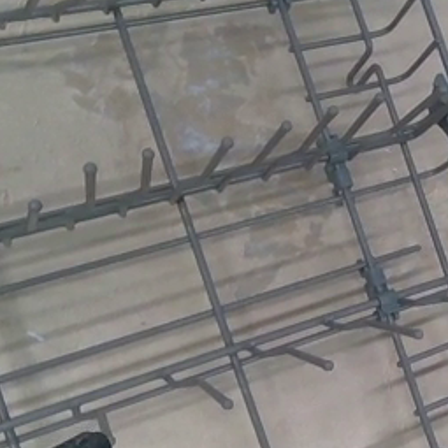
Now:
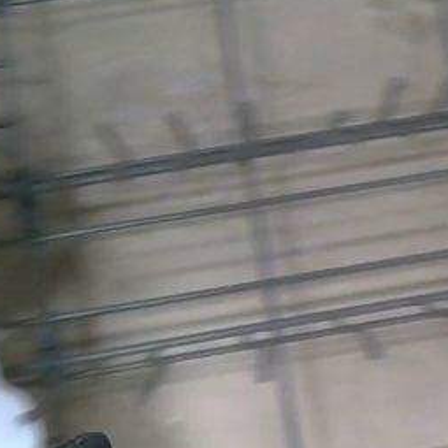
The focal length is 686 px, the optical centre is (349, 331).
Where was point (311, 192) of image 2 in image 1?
[31, 279]
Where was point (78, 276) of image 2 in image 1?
out of view
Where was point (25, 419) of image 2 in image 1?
out of view
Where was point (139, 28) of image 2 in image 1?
out of view
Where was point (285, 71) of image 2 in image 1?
out of view
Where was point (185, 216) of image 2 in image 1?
out of view
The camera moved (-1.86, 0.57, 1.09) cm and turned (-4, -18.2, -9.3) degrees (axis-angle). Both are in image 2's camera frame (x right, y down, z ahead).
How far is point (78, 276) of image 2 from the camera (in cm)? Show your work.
Same point in image 1: out of view, so can't triangulate
Depth by eye ≈ 36.2 cm
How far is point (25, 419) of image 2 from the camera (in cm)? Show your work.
Same point in image 1: out of view, so can't triangulate
Depth by eye ≈ 25.3 cm
